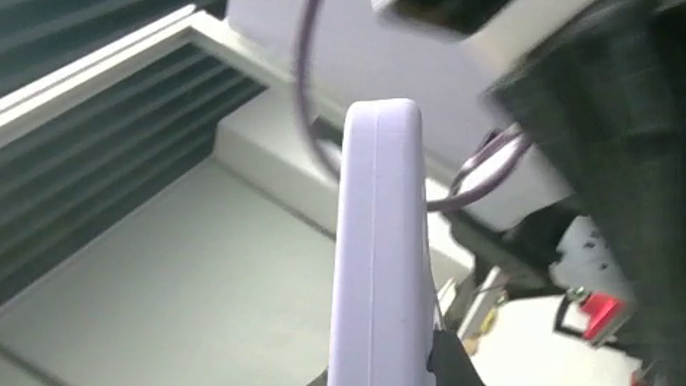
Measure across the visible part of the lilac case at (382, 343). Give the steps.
Real span ≈ 1.2 cm
Endpoints: (331, 343), (429, 343)
Span in the image = 429 − 331 = 98 px
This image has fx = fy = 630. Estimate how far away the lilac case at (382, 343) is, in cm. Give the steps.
Distance from the camera = focal length × real span ÷ span in the image = 630 × 1.2 ÷ 98 = 7.7 cm
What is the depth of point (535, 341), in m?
2.870
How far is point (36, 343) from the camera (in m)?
2.716
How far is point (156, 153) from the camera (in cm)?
324.9
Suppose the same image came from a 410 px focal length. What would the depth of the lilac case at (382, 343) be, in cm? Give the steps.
Distance from the camera = focal length × real span ÷ span in the image = 410 × 1.2 ÷ 98 = 5.0 cm
